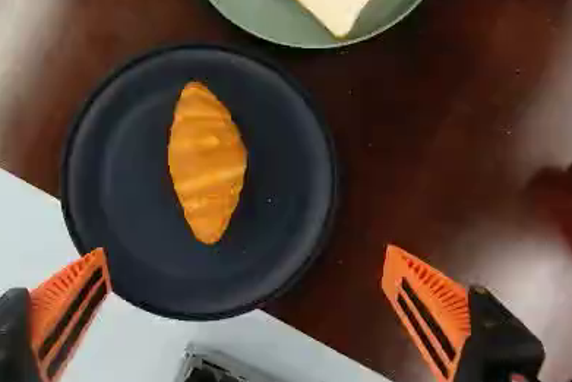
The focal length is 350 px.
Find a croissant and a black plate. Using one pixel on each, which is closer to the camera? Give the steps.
Croissant: at (207, 152), depth ~ 28.8 cm
Black plate: at (122, 208), depth ~ 33.9 cm
Compare the depths: 28.8 < 33.9
Answer: croissant
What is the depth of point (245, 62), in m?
0.325
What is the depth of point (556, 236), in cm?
33.0
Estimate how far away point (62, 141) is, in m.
0.344
